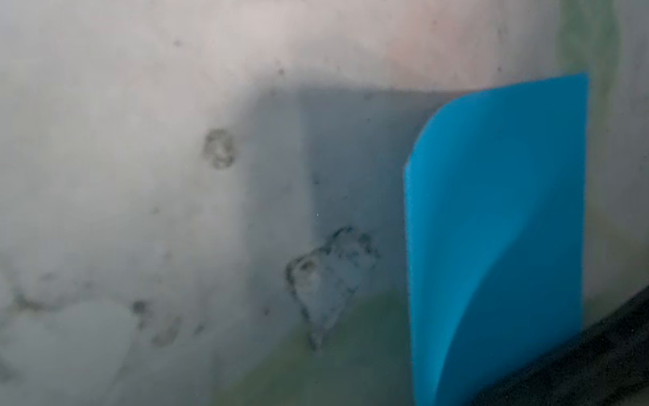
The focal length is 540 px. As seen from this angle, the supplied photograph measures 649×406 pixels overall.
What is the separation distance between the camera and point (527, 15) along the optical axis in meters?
0.083

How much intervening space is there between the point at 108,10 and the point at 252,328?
0.041m

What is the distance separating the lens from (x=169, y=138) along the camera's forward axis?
0.218 feet

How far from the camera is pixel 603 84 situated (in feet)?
0.315

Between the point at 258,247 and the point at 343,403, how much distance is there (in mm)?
30

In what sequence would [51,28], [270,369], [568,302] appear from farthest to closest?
[568,302] > [270,369] > [51,28]

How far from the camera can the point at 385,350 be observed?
0.090 m

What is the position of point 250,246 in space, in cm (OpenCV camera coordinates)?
(-0.9, 0.5, 7.4)

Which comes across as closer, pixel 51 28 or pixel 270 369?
pixel 51 28

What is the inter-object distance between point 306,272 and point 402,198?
0.017m

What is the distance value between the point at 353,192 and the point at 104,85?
3.4cm

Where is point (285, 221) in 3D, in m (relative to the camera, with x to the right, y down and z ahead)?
(-0.005, 0.002, 0.076)

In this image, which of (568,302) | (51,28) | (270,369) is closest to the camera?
(51,28)

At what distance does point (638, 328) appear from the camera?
0.333 ft

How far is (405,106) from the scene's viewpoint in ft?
0.257

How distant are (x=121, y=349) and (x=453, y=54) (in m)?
0.056

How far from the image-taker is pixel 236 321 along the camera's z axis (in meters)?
0.077

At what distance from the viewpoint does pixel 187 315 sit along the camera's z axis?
0.242ft

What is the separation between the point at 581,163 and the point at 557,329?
0.105 ft

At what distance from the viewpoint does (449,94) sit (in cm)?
8.1

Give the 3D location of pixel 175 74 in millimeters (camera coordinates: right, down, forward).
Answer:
(-16, -14, 65)

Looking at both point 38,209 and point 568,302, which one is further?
point 568,302

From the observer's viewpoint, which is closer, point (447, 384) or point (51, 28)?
point (51, 28)
